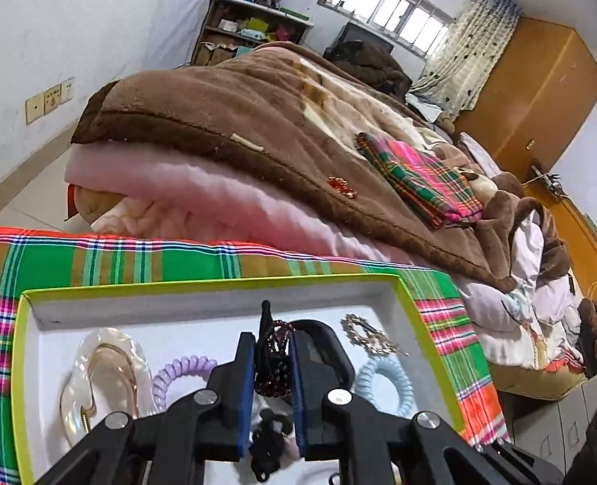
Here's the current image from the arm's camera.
How far away from the viewer does the spot at (63, 149) sit?
Answer: about 32.6 in
How far from the spot at (425, 238) is the spot at (316, 279)?
Answer: about 12.8 in
Camera distance of the spot at (159, 326)?
Answer: about 6.2 in
Estimate the distance between the camera and the spot at (283, 172).
Answer: about 13.1 in
Give me the direct distance from the spot at (159, 326) to the spot at (283, 172).
Answer: about 9.0 in
Please estimate how far the spot at (63, 149) lies from the spot at (437, 51).
Answer: about 103.2 in
